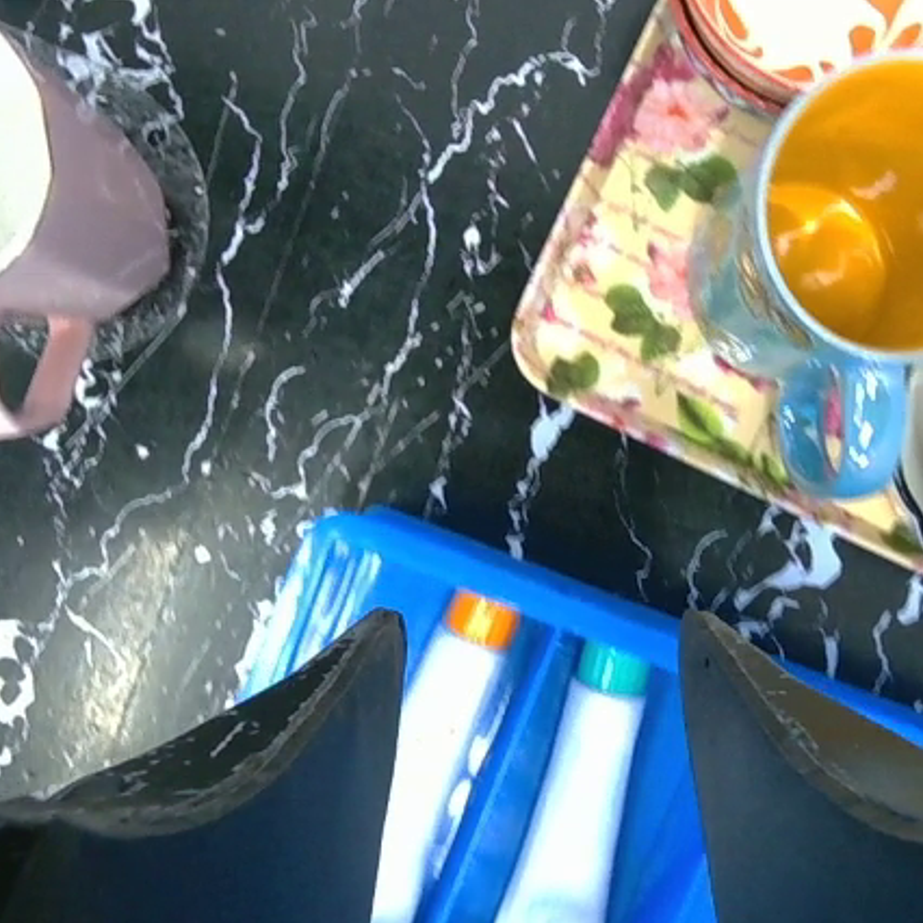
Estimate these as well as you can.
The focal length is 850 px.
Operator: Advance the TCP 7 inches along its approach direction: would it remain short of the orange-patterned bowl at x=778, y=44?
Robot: Yes
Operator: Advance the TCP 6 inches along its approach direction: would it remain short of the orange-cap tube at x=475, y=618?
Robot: No
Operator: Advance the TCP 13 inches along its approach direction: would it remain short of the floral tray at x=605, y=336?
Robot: No
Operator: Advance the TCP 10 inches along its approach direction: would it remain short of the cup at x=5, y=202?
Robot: No
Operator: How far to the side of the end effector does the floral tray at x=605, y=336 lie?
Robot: 24 millimeters right
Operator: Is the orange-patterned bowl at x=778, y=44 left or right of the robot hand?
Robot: Right
